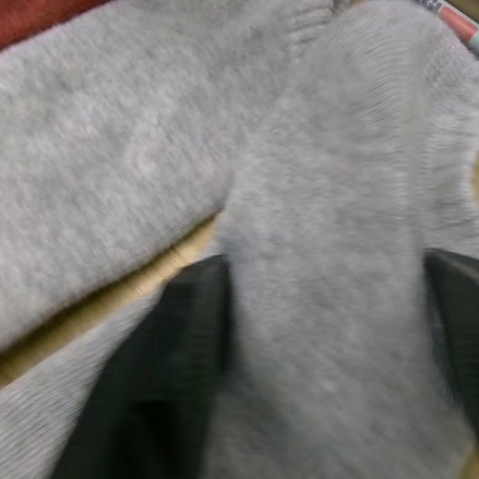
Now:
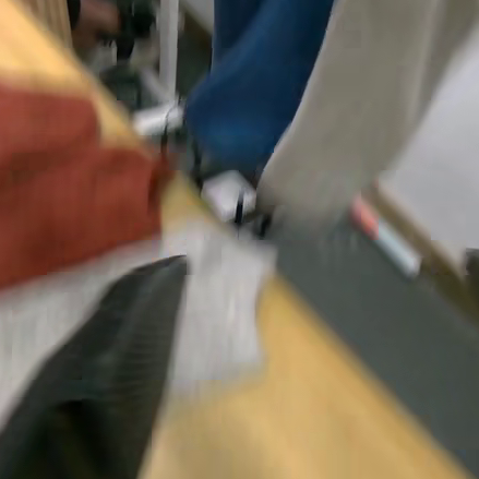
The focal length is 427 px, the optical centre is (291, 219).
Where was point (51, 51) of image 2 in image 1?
out of view
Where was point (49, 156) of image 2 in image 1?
out of view
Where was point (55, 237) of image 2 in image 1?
out of view
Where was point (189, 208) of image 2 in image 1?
out of view
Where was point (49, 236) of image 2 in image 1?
out of view
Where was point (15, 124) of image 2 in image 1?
out of view
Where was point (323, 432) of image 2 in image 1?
out of view
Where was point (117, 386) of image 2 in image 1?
on the gripper
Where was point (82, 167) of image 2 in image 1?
out of view
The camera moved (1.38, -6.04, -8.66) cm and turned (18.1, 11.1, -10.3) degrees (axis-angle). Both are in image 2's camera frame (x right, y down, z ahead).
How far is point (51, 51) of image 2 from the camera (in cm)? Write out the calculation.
Match in image 1: out of view, so can't triangulate
Depth ≈ 33.2 cm
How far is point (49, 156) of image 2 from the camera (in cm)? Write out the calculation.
Match in image 1: out of view, so can't triangulate
Depth ≈ 25.8 cm
